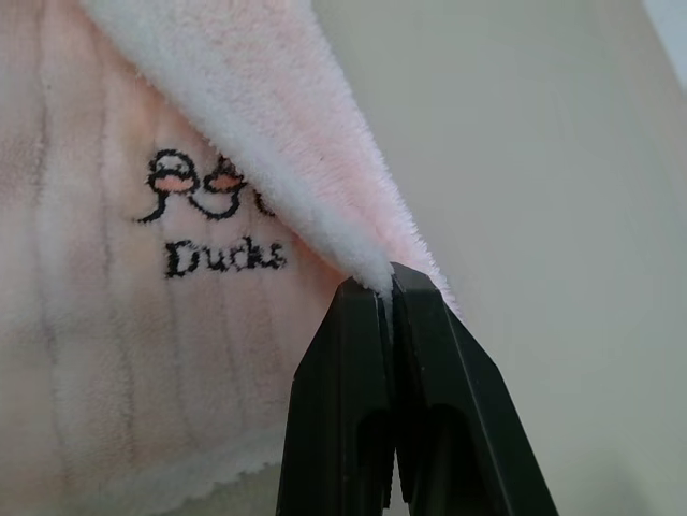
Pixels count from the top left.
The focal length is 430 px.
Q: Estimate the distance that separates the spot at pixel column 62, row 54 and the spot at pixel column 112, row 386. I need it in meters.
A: 0.073 meters.
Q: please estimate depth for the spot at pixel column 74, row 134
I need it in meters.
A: 0.092 meters.
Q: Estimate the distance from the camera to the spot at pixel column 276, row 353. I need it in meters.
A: 0.098 meters.
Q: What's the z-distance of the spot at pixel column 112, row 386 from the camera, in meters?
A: 0.083 meters.
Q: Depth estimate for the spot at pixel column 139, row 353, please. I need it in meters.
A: 0.087 meters.
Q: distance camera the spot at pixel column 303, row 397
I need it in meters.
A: 0.063 meters.
